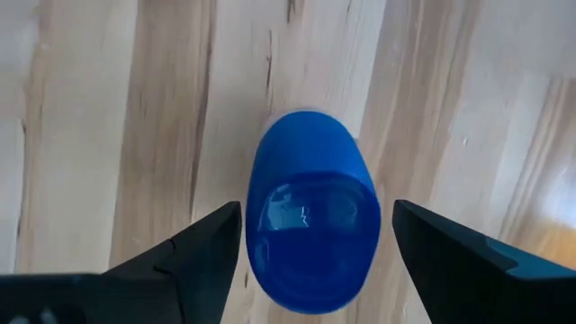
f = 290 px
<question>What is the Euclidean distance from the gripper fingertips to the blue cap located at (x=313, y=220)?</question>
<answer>Roughly 2.1 centimeters</answer>
